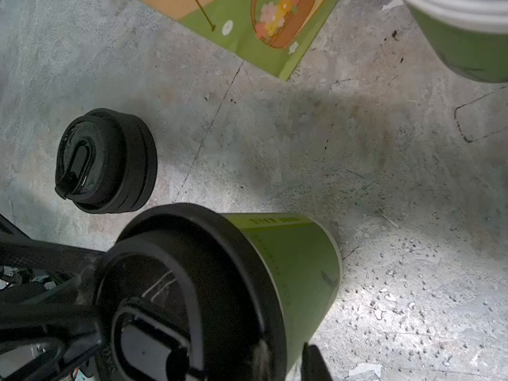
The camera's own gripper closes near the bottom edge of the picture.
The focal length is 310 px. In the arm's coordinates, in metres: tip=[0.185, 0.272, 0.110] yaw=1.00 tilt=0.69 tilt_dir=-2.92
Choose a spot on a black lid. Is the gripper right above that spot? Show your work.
Black lid: pixel (167, 343)
Where the gripper would land: (284, 357)
Offset right in the image ≈ -0.033 m
Offset up in the image ≈ 0.003 m
Image right, in the arm's axes = (cos(yaw), sin(yaw)) = (cos(1.00), sin(1.00)) = (0.540, 0.841)
Image up, in the arm's axes = (-sin(yaw), cos(yaw)) = (-0.841, 0.540)
Move = offset right × image right + offset up × image up = -0.033 × (0.540, 0.841) + 0.003 × (-0.841, 0.540) = (-0.020, -0.026) m
New position = tip + move = (0.185, 0.272) + (-0.020, -0.026) = (0.165, 0.246) m
Distance to move = √((-0.020)² + (-0.026)²) = 0.033 m
Lined up (within 0.02 m)? 0.033 ≥ 0.02, so no
